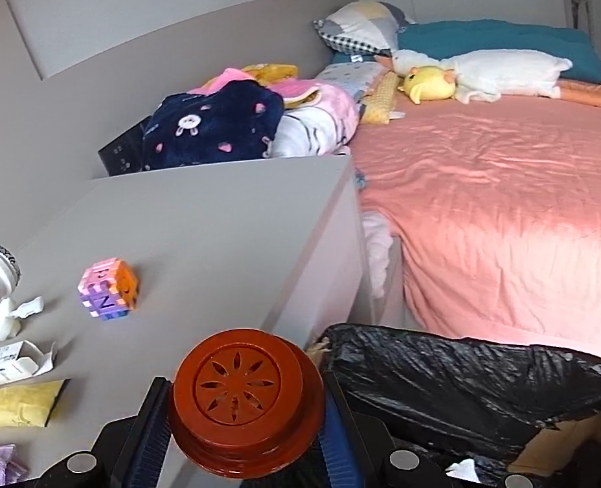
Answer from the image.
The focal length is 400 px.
The spot at pixel (x=563, y=140) and the orange lid at (x=247, y=402): which of them is farther from the lens?
Farther: the spot at pixel (x=563, y=140)
Measure the straight-line distance from the orange lid at (x=247, y=402) to the bin at (x=471, y=370).
approx 29.3 centimeters
i need the depth for the bin at (x=471, y=370)
The bin at (x=471, y=370) sits about 32.2 centimeters away.
